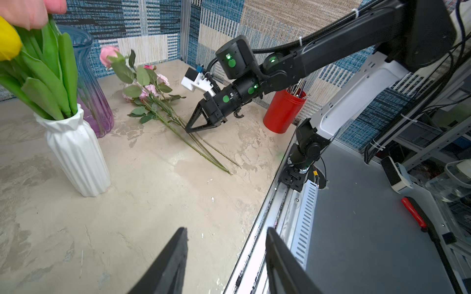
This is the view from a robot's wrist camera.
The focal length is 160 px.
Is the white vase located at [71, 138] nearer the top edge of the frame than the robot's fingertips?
Yes.
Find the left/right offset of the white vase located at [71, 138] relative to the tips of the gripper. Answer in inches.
Estimate: 9.1 inches to the left.
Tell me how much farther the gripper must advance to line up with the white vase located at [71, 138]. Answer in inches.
6.2 inches forward.
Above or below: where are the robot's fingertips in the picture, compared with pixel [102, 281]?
In the picture, the robot's fingertips are above pixel [102, 281].
